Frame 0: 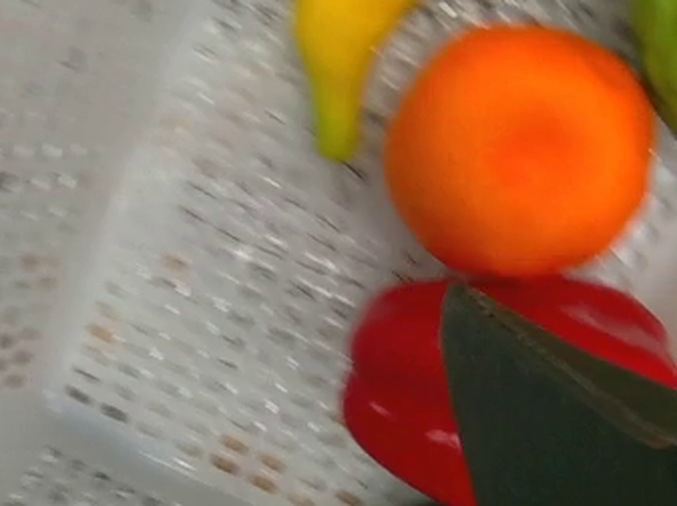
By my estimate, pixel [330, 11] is 9.3 inches from the camera.
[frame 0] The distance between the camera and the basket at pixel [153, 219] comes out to 11.3 inches.
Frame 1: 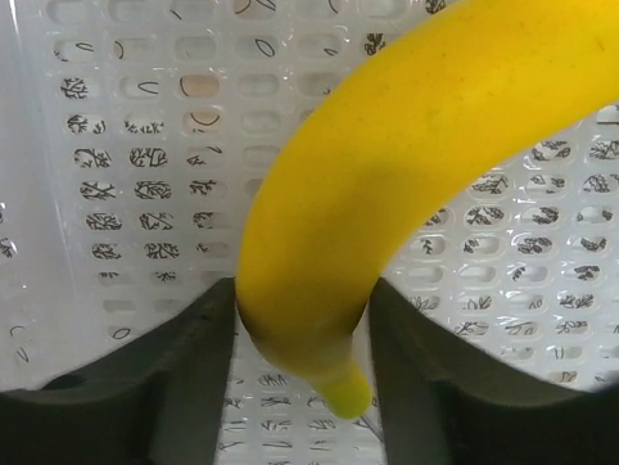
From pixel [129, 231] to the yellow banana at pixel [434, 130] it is 3.7 inches.
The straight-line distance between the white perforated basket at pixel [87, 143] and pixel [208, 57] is 1.7 inches.
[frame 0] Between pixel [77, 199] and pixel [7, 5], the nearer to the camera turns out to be pixel [7, 5].
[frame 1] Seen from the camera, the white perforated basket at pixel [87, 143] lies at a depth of 5.6 inches.
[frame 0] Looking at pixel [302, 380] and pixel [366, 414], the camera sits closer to pixel [366, 414].
